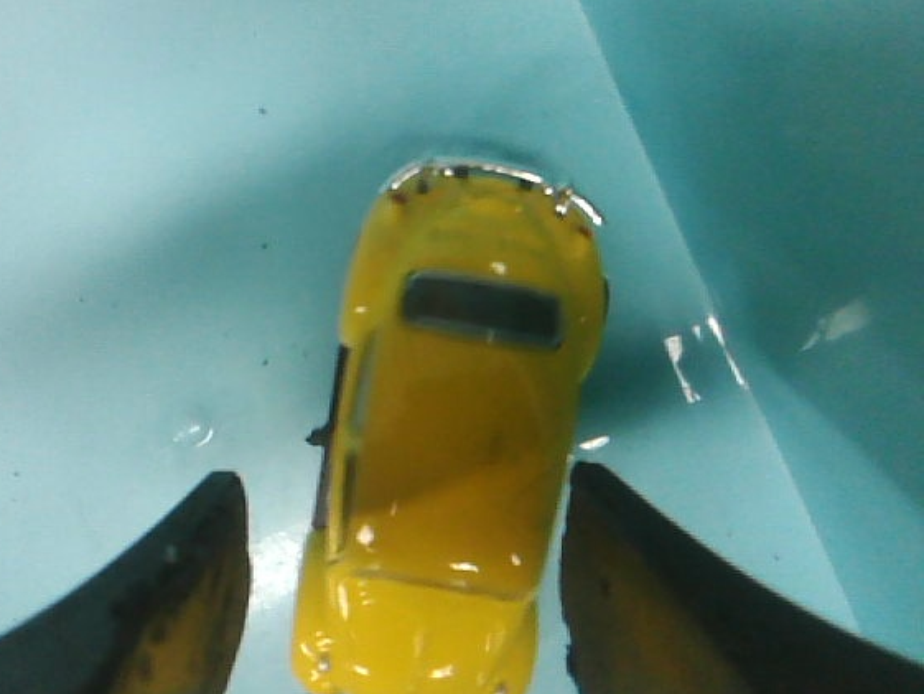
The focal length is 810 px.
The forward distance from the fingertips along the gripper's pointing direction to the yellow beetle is 2.4 centimeters.
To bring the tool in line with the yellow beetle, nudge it right.
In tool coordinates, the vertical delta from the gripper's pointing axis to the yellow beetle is 3.2 centimeters up.
